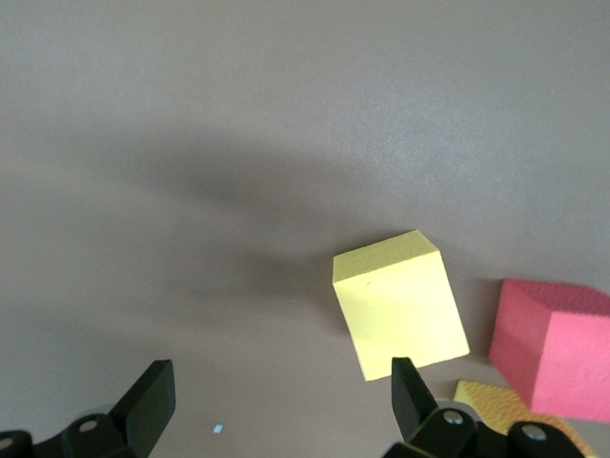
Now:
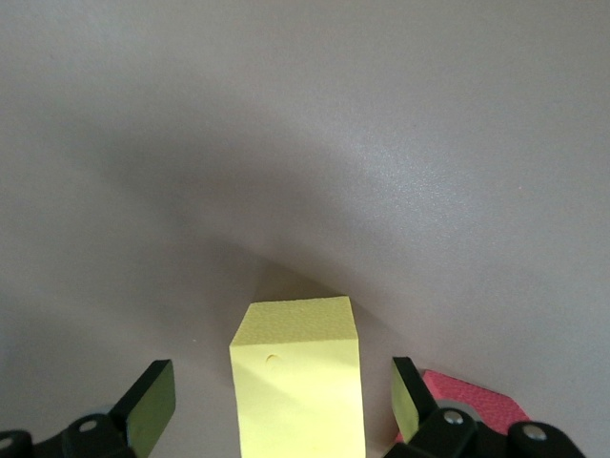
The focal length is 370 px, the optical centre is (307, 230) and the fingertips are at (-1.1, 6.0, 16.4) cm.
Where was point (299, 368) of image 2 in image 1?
[395, 286]
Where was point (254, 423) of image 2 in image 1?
[368, 342]
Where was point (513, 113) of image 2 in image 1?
[529, 24]
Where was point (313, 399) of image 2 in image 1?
[412, 309]
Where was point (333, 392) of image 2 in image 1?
[428, 299]
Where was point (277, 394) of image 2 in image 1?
[382, 313]
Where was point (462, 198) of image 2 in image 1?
[499, 116]
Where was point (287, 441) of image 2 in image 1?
[399, 351]
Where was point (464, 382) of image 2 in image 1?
[542, 282]
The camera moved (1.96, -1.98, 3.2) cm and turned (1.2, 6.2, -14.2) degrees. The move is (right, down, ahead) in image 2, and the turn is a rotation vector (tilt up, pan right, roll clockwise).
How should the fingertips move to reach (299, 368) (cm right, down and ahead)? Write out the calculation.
In image 1: (395, 286)
Lens distortion: small
With the camera's turn undone = (395, 286) rotated by (-1.2, -6.2, 14.2) degrees = (337, 308)
Shift in y = 308 - 368 = -60 px
Pixels from centre = 308 - 230 = 78 px
Depth = (focal length * move down - pixels from centre * move ahead) / shift = (370 * (-1.98) - 78 * 3.2) / (-60) = (-732.6 - 249.6) / (-60) = -982.2 / (-60) = 16.4 cm
Right of the camera = (x - centre x) * depth / focal length = (299 - 307) * 16.4 / 370 = -0.4 cm
Down from the camera = (y - centre y) * depth / focal length = (368 - 230) * 16.4 / 370 = 6.1 cm
Offset = (right, down, depth) - fingertips = (-0.4, 6.1, 16.4) - (-1.1, 6.0, 16.4) = (0.7, 0.1, 0.0) cm
Is that point where the fingertips would close? yes
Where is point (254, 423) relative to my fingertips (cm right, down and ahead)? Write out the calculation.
In image 1: (368, 342)
Lens distortion: small
With the camera's turn undone = (368, 342) rotated by (-1.2, -6.2, 14.2) degrees = (298, 356)
Shift in y = 356 - 423 = -67 px
Pixels from centre = 356 - 230 = 126 px
Depth = (focal length * move down - pixels from centre * move ahead) / shift = (370 * (-1.98) - 126 * 3.2) / (-67) = (-732.6 - 403.2) / (-67) = -1135.8 / (-67) = 17.0 cm
Right of the camera = (x - centre x) * depth / focal length = (254 - 307) * 17.0 / 370 = -2.4 cm
Down from the camera = (y - centre y) * depth / focal length = (423 - 230) * 17.0 / 370 = 8.9 cm
Offset = (right, down, depth) - fingertips = (-2.4, 8.9, 17.0) - (-1.1, 6.0, 16.4) = (-1.3, 2.9, 0.6) cm
Is that point where the fingertips would close? no
